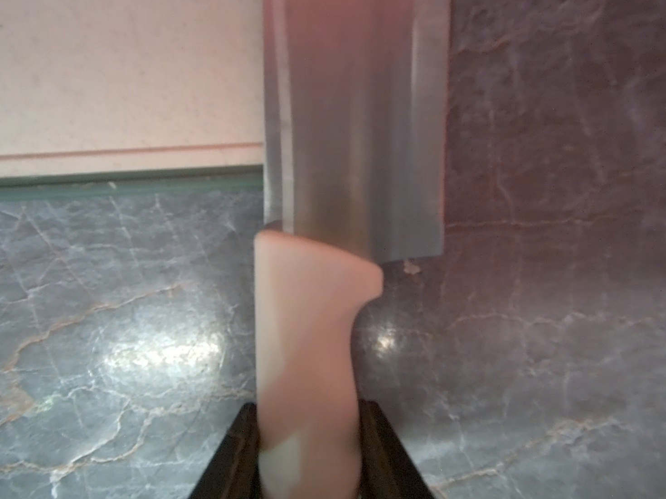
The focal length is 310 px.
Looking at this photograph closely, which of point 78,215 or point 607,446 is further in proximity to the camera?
point 607,446

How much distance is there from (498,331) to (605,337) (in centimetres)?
3.9

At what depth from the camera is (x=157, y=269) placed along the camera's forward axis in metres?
0.092

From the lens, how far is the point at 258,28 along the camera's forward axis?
3.15 inches

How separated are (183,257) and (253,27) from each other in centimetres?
6.5

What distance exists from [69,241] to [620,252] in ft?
0.587

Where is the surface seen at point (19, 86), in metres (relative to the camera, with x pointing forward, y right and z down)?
(0.073, -0.083, -0.040)

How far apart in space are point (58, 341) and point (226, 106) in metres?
0.089

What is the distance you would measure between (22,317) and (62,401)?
1.17 inches

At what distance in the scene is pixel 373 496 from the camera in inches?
2.91

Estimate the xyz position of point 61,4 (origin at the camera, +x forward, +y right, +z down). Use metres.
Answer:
(0.072, -0.070, -0.059)

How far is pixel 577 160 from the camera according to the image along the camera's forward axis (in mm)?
104

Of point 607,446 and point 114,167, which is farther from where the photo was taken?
point 607,446

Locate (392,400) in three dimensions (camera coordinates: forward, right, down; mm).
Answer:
(110, 20, 50)

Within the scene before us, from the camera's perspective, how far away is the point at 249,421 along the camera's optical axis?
0.082 meters

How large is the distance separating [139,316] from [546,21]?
0.493ft

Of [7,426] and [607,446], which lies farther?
[607,446]

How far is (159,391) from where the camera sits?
3.88 inches

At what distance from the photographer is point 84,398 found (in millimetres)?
96

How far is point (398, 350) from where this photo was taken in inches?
4.20

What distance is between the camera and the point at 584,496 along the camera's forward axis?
0.413 feet
